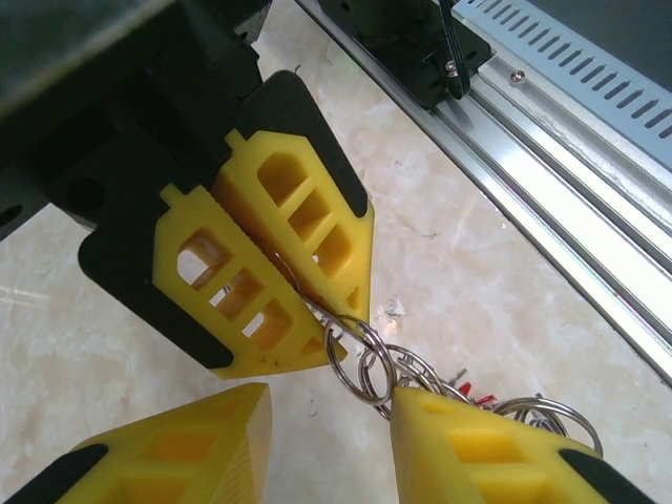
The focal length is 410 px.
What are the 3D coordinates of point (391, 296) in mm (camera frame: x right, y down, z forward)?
(46, 30, 307)

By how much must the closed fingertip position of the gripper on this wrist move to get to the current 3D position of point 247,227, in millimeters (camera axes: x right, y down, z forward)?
(-19, -41, 0)

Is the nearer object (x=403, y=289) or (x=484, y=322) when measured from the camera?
(x=484, y=322)

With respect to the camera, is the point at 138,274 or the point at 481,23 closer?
the point at 138,274

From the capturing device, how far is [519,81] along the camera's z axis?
0.317 m

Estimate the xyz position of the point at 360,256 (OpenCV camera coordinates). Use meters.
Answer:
(0.008, 0.000, 0.106)

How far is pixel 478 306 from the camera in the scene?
280 millimetres

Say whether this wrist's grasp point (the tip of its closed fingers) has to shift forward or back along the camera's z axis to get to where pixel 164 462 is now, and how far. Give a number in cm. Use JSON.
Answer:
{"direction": "back", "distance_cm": 3.4}

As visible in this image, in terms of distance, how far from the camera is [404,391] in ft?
0.284

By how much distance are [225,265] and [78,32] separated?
0.152 ft

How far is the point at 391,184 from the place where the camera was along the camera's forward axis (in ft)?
1.100

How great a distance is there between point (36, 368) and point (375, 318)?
384 millimetres

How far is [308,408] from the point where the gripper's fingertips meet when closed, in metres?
0.228

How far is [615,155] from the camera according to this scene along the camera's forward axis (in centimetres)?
27.3

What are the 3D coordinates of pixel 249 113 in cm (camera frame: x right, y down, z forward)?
(-1.6, -2.8, 8.2)

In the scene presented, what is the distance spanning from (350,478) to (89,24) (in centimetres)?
29.0

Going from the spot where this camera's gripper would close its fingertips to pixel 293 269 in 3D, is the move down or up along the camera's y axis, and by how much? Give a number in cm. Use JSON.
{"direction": "up", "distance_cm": 3.1}

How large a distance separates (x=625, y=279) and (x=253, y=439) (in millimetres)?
263

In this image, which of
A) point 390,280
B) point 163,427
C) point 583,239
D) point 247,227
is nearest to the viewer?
point 163,427

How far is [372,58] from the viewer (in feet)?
1.257

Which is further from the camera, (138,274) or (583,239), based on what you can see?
(583,239)

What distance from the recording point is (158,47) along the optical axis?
0.237 feet

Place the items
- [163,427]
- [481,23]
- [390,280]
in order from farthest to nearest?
[481,23], [390,280], [163,427]

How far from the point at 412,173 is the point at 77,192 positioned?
28.7cm

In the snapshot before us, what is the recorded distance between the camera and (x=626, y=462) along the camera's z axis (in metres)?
0.224

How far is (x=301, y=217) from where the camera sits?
10.2cm

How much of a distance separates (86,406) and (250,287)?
15.69 inches
